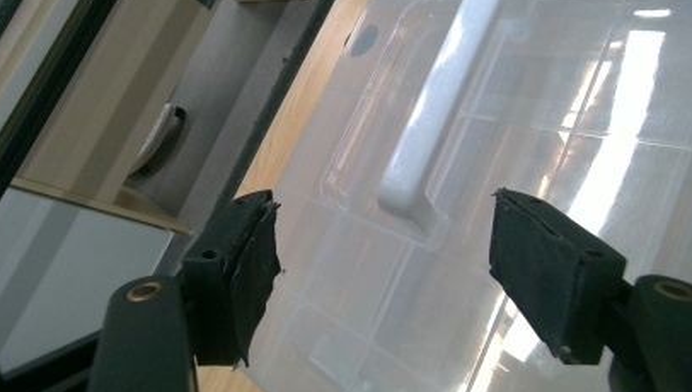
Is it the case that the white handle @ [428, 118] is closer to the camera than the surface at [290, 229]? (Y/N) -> Y.
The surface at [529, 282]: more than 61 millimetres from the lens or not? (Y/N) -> Y.
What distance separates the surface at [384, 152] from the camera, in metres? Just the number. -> 0.399
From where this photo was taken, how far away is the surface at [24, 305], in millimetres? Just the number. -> 1157
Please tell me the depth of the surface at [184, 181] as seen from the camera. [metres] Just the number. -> 1.659
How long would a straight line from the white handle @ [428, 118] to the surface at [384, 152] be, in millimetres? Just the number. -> 282
